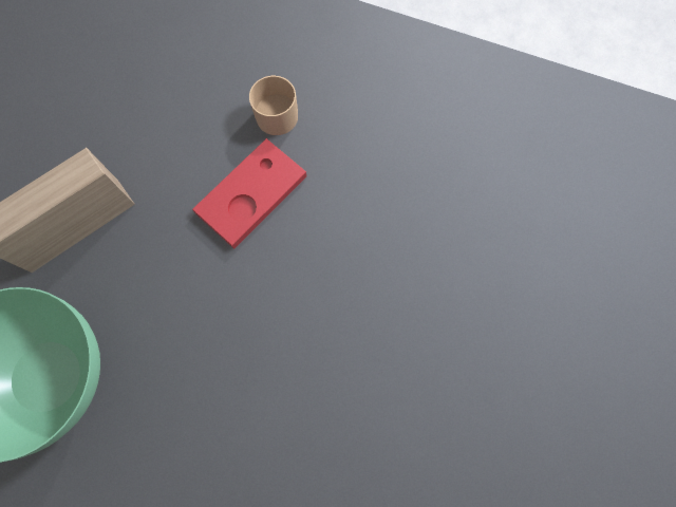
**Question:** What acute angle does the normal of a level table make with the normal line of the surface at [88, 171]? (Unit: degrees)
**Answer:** 0

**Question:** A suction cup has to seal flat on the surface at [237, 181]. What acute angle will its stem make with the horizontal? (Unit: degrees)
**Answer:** 90

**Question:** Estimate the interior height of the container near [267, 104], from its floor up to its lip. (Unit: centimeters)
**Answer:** 2.7

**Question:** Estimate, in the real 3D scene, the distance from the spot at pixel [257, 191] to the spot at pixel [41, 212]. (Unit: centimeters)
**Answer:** 16.9

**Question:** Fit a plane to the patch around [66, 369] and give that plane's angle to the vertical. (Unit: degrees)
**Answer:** 90

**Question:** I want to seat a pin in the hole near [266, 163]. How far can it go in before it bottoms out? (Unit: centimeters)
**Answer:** 0.6

